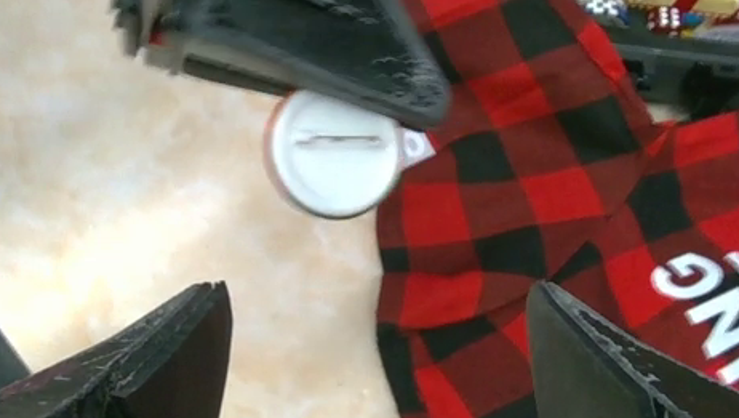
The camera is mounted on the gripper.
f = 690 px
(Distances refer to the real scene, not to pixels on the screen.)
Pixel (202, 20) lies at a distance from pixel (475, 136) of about 10.5 inches.
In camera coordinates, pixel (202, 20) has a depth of 6.9 inches.
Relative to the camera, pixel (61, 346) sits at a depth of 13.7 inches.
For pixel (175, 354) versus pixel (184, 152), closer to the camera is pixel (175, 354).
